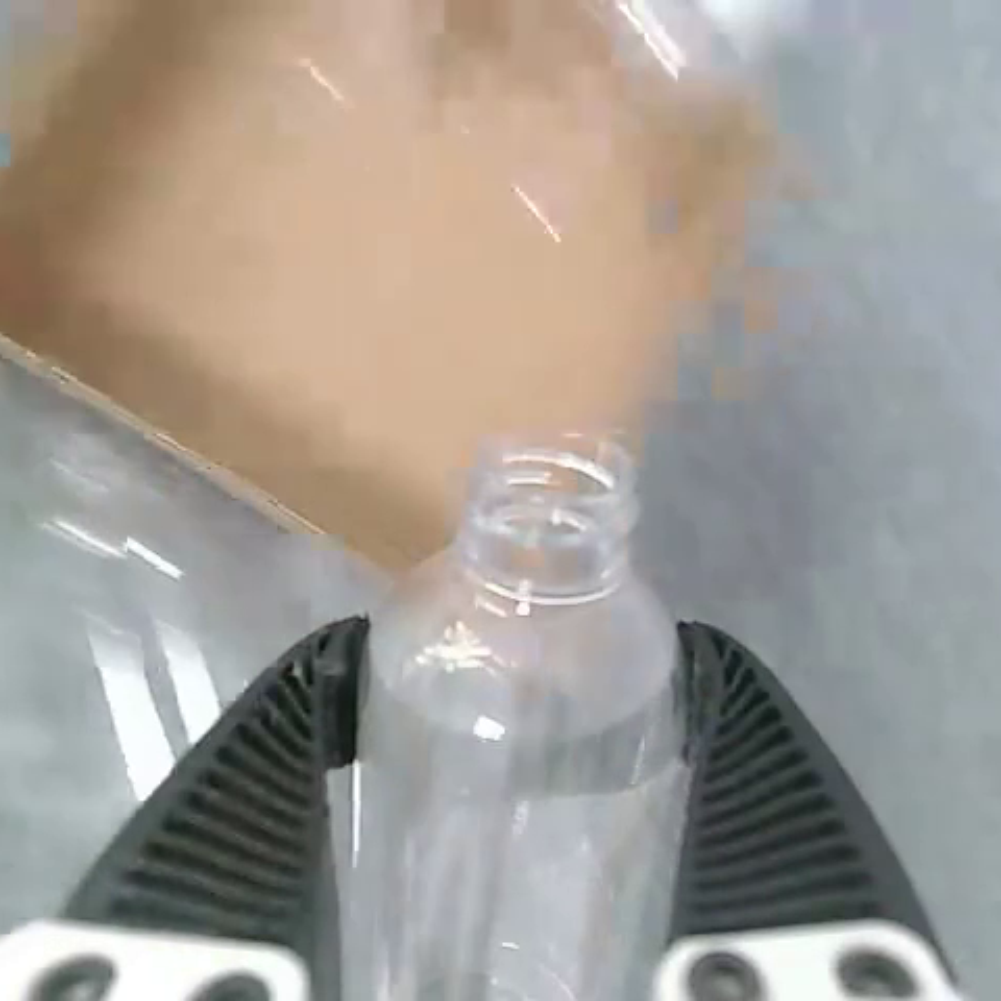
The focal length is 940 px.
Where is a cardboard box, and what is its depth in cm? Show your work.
Position in the image: (343, 238)
Edge pixels: (73, 39), (655, 387)
Span in pixels = sqrt((655 - 73)^2 + (387 - 39)^2) = 678 px
Actual span ≈ 18.1 cm
Depth = focal length * actual span / span in pixels = 940 * 18.1 / 678 = 25.1 cm
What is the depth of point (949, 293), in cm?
31.3
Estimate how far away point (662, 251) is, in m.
0.286
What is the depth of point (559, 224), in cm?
27.7
